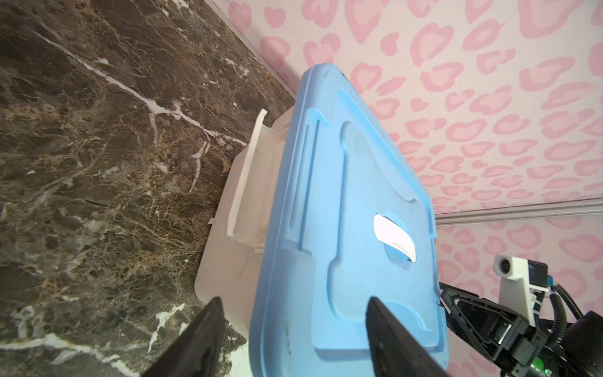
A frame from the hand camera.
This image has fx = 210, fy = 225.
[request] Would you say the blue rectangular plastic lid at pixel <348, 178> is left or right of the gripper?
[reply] Right
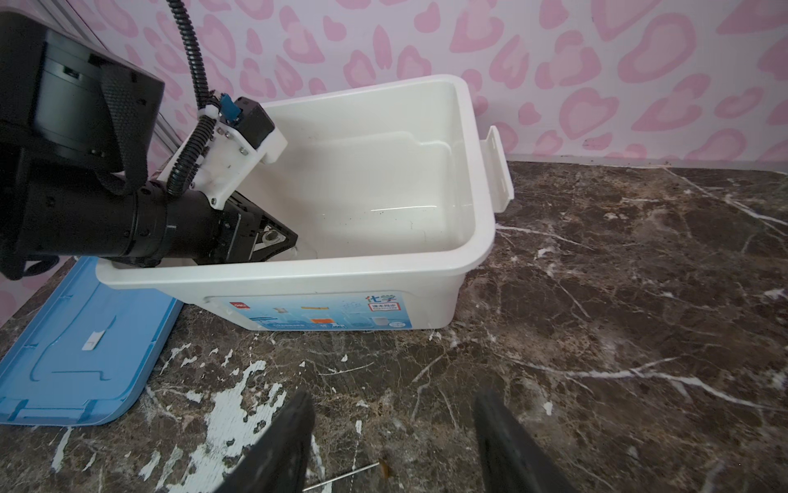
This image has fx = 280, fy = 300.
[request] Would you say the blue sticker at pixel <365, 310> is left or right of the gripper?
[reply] Left
